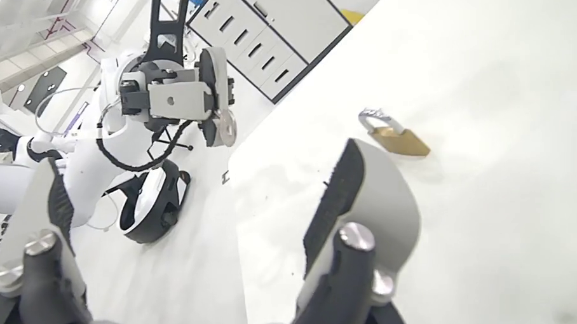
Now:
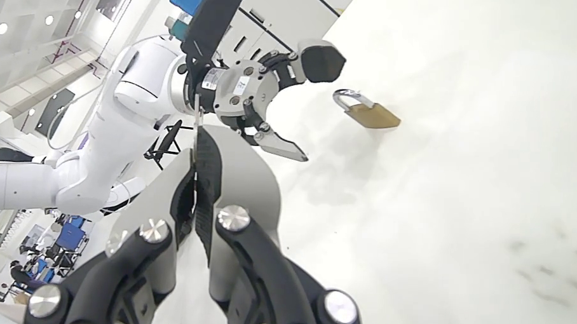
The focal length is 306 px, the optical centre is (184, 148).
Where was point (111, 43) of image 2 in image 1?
[107, 23]
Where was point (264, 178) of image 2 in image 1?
moved
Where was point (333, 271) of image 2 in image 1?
hidden
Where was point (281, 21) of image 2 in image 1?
[286, 18]
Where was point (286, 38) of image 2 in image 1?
[289, 36]
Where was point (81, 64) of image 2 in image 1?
[75, 42]
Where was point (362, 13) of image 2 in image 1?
[384, 23]
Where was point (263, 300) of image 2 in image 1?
on the gripper
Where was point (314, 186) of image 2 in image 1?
hidden
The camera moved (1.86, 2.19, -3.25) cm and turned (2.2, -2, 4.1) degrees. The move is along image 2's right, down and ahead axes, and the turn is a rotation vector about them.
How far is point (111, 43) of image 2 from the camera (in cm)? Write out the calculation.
Match in image 1: (107, 23)
Lens distortion: small
With the camera's turn undone = (107, 23) rotated by (-2.2, 2, -4.1) degrees = (111, 43)
Parallax in x = 111 - 111 = 0 px, too small to triangulate
Depth by eye: about 563.3 cm
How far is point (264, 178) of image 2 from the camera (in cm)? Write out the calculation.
Match in image 1: it moved, so can't triangulate
Depth by eye: about 10.2 cm
